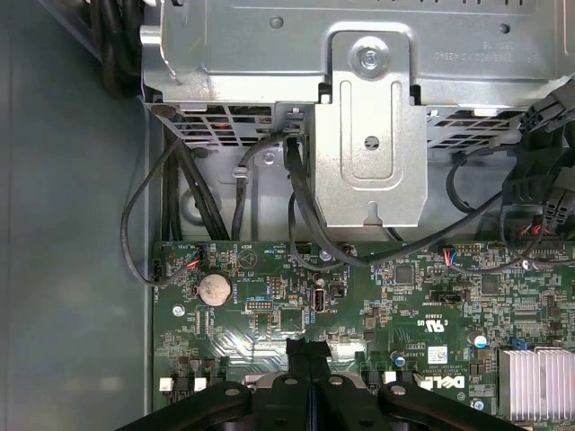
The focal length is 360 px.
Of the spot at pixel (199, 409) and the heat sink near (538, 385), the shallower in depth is the spot at pixel (199, 409).
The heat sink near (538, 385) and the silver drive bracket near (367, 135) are 20.5 cm apart.
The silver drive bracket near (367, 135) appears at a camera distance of 15.1 cm.
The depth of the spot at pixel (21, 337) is 11.0 cm.
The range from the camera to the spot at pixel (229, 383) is 11.4 cm.
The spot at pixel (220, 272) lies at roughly 22.6 cm from the camera.
